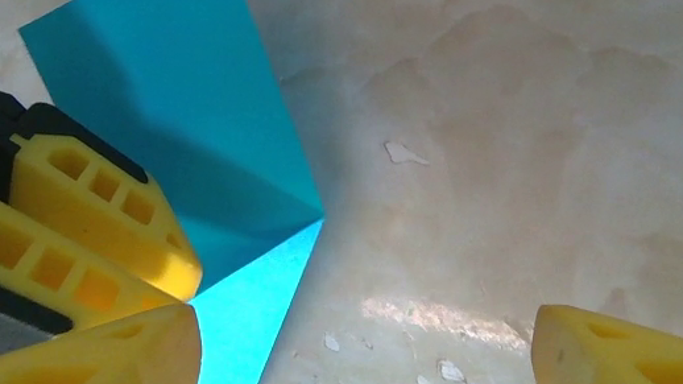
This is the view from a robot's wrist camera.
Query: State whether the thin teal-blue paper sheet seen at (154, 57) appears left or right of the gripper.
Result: Left
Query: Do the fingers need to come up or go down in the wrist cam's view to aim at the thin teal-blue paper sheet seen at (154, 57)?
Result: Up
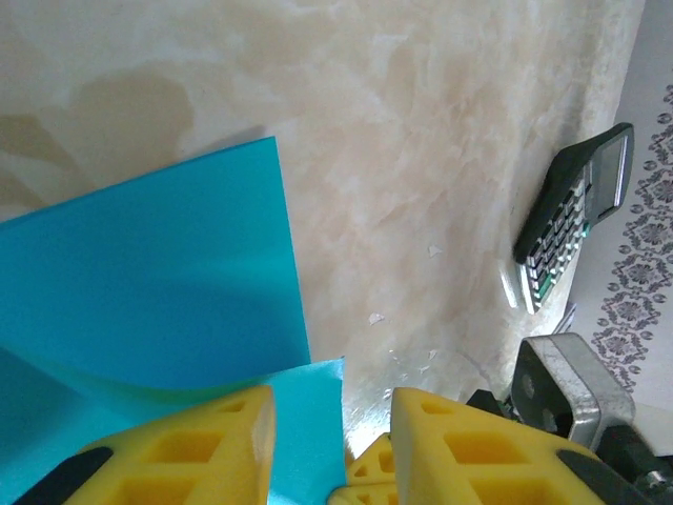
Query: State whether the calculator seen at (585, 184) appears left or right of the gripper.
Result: Right
